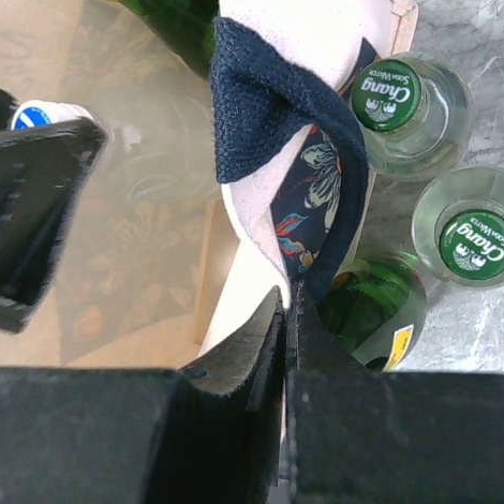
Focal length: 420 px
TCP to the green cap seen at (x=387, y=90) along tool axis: 66 mm
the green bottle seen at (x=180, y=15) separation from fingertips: 168 mm
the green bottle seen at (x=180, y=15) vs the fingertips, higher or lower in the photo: higher
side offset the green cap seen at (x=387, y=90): 36 mm right
